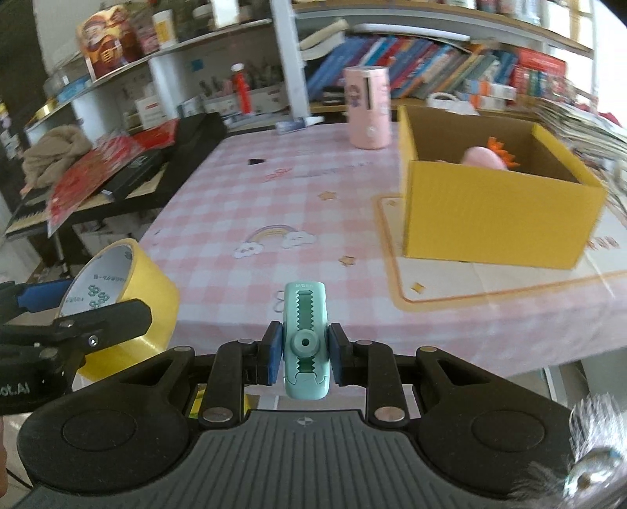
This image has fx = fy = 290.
Prompt: What's the 3D distance the pink checked tablecloth located at <243, 188> to the pink cylinder located at <368, 106>? I need it in cm. Tell me briefly.
Response: It comes to 27.4 cm.

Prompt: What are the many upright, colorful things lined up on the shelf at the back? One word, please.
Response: Books

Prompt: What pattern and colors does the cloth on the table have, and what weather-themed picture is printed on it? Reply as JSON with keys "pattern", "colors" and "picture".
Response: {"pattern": "checked", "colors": ["pink", "white"], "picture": "rainbow with clouds"}

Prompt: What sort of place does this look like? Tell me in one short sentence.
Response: It looks like a cluttered room with a covered table in front of crowded shelves.

Prompt: For the log: distance between the spot at pixel <185, 126> and the yellow box located at <498, 219>? I need it in cm. Tell me briefly.
Response: Just about 75.1 cm.

